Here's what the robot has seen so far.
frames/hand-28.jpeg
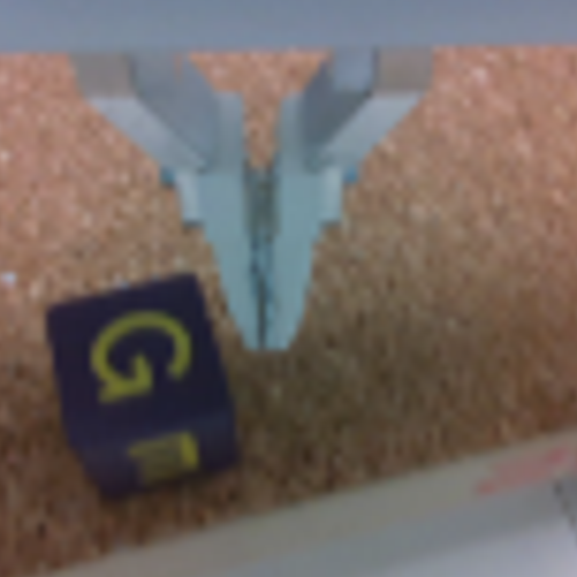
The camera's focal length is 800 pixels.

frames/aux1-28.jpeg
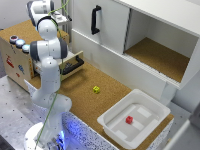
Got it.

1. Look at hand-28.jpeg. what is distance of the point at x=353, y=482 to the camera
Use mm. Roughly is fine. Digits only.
193
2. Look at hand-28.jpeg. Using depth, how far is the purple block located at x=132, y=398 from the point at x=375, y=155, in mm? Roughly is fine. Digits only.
116
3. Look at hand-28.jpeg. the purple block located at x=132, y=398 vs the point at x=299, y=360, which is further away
point at x=299, y=360
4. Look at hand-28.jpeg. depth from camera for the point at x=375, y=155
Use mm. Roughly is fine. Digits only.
243
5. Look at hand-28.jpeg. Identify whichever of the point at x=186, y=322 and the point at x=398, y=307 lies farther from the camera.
point at x=398, y=307
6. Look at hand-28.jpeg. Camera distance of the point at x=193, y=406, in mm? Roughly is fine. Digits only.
165
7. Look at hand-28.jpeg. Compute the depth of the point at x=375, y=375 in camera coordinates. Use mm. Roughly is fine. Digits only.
205
